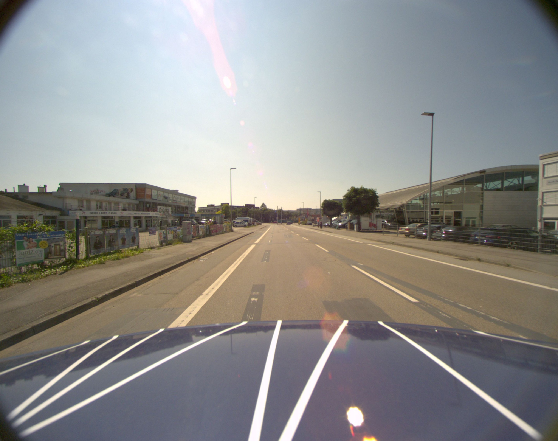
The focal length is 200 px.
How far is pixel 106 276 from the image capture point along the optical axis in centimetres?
565

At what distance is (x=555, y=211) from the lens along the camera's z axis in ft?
68.0

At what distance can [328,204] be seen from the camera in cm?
4212

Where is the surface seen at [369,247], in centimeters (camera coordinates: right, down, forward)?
(594, 161, 1301)

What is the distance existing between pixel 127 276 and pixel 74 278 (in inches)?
47.7

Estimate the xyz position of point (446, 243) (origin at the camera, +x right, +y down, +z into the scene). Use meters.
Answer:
(11.18, 1.39, 13.20)

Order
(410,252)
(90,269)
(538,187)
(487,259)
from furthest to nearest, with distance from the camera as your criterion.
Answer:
(538,187)
(410,252)
(487,259)
(90,269)

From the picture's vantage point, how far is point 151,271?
6.33 metres

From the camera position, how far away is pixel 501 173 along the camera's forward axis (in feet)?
98.5

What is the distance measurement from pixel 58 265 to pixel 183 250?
505cm

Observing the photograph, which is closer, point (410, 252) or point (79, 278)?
point (79, 278)

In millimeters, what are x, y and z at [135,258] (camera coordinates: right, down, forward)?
(-5978, 1502, 8123)

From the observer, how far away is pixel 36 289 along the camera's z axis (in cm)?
452

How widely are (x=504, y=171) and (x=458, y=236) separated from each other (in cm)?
3038

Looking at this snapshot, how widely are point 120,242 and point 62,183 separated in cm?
5926

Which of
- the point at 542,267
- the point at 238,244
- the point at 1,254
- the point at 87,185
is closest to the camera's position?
the point at 1,254

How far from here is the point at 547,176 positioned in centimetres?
2134

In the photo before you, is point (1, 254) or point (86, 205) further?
point (86, 205)

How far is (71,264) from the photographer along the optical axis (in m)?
6.07

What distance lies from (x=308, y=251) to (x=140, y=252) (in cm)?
826

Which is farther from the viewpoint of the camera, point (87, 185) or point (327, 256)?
point (87, 185)

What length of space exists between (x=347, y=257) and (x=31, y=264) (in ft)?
34.5

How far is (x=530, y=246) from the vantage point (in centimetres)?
893
